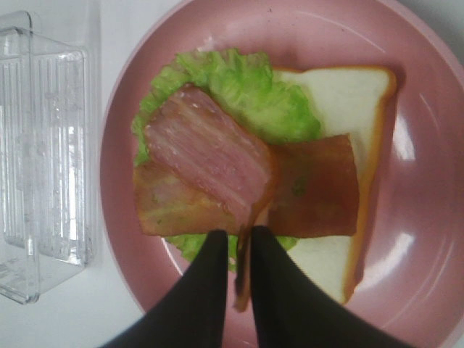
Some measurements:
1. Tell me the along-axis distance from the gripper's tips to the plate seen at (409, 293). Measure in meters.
0.031 meters
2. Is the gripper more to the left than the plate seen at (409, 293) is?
yes
